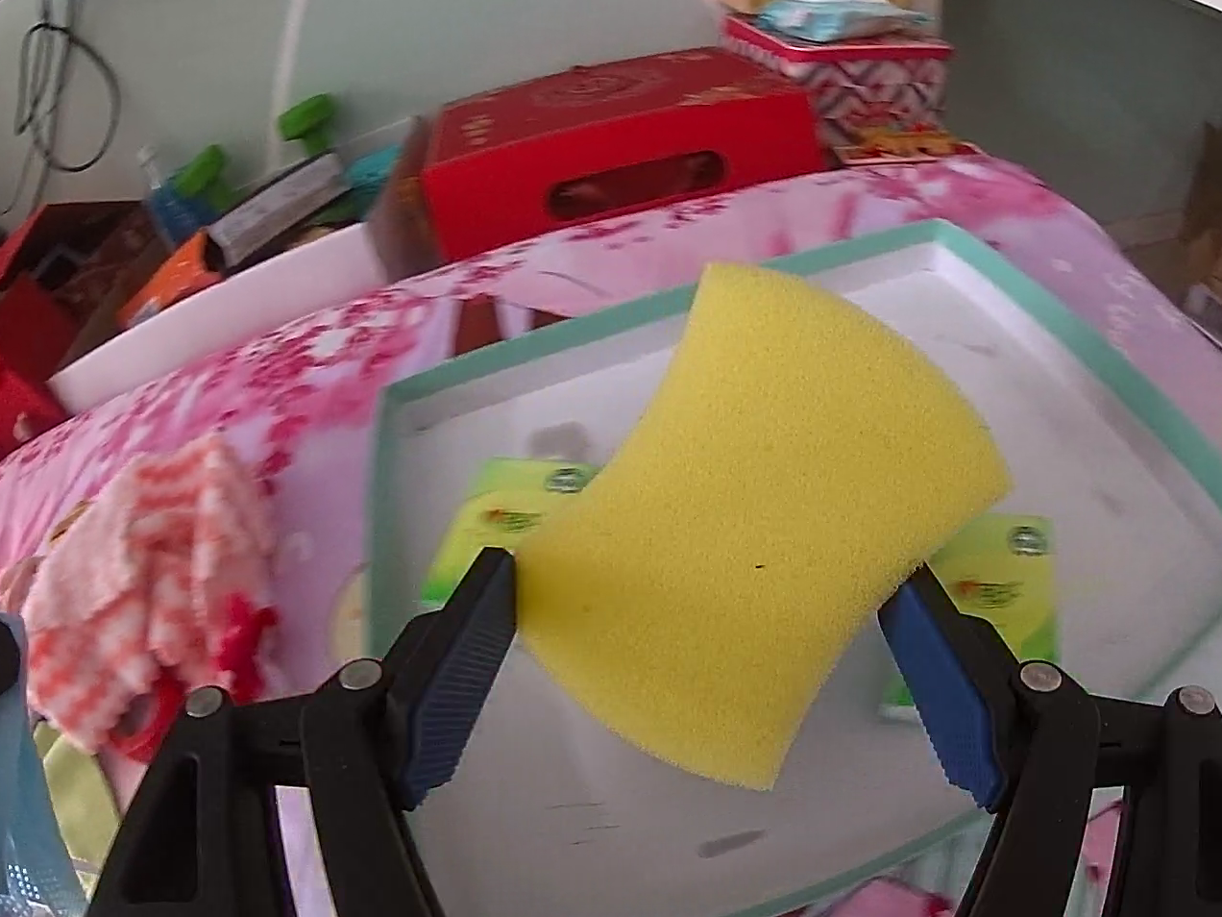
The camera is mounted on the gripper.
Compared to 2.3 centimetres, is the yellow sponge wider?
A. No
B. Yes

B. Yes

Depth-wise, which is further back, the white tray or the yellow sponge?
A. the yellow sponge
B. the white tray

B. the white tray

